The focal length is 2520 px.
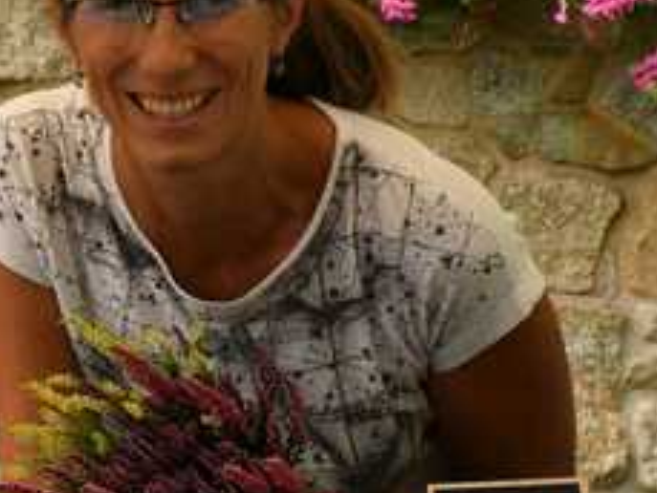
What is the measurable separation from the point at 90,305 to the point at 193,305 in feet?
0.37

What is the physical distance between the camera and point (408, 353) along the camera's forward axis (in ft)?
8.02

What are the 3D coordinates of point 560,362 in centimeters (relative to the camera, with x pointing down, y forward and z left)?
(12, 250, -23)

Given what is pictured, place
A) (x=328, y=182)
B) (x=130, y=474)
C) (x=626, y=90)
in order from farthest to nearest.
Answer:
(x=626, y=90), (x=328, y=182), (x=130, y=474)

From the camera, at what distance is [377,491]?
2.52m

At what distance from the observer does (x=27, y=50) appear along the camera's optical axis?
4.36 meters

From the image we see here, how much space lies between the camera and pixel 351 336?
96.0 inches

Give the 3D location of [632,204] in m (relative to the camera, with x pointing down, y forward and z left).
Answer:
(-0.07, 4.25, -0.51)

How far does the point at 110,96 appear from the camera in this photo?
2.34 metres

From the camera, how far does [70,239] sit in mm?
2482

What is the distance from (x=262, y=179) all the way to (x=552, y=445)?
15.4 inches

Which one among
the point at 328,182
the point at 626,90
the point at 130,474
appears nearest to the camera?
the point at 130,474

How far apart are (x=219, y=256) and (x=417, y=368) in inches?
8.8

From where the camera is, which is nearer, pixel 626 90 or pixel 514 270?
pixel 514 270

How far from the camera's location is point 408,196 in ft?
8.01

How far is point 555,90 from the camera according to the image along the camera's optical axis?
4.25 m

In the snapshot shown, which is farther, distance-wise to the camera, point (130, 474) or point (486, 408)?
point (486, 408)

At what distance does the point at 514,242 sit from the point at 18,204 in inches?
19.2

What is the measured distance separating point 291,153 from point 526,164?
1.87 m

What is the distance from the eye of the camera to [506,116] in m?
4.26

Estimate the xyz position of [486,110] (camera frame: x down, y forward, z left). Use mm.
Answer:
(-229, 4266, -265)

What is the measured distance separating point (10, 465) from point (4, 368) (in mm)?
228

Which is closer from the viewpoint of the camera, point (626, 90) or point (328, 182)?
point (328, 182)
